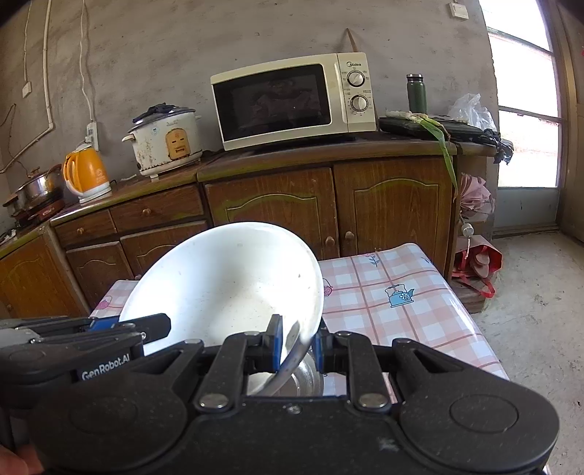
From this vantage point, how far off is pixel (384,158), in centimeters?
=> 68.0 centimeters
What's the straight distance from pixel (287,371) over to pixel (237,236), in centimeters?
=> 11.1 centimeters
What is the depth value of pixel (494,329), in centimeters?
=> 84.8 centimeters
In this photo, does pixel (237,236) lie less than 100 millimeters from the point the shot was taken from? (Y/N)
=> N
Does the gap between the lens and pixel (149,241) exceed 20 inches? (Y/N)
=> Y
